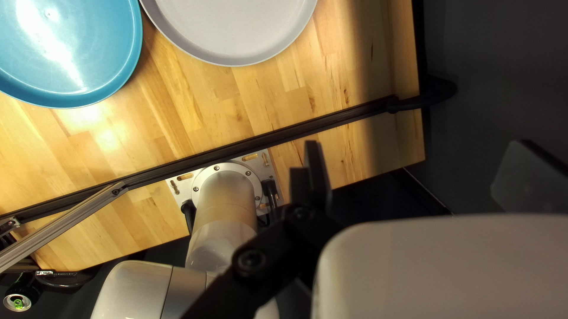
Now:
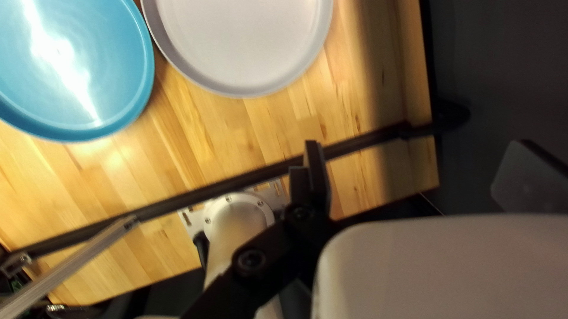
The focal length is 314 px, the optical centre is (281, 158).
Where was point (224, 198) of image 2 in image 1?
[212, 167]
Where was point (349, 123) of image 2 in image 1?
[337, 96]
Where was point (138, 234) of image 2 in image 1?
[126, 202]
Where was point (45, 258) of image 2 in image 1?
[33, 223]
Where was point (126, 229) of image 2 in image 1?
[114, 195]
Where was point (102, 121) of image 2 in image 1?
[90, 89]
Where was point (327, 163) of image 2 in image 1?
[316, 136]
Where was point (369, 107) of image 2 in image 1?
[357, 81]
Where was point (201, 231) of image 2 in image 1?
[189, 200]
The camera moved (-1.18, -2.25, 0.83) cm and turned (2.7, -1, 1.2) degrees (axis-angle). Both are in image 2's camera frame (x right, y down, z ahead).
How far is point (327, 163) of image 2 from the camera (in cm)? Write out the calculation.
In image 1: (316, 136)
Lens distortion: small
Without the rotation = (316, 136) rotated by (-2.7, 1, -1.2) degrees = (321, 150)
Parallax in y = 150 - 163 = -13 px
Pixels from centre = 150 - 158 = -8 px
Depth = (focal length * move down - pixels from centre * move ahead) / parallax = (314 * (-2.25) - (-8) * 0.83) / (-13) = (-706.5 - (-6.64)) / (-13) = -699.86 / (-13) = 53.8 cm
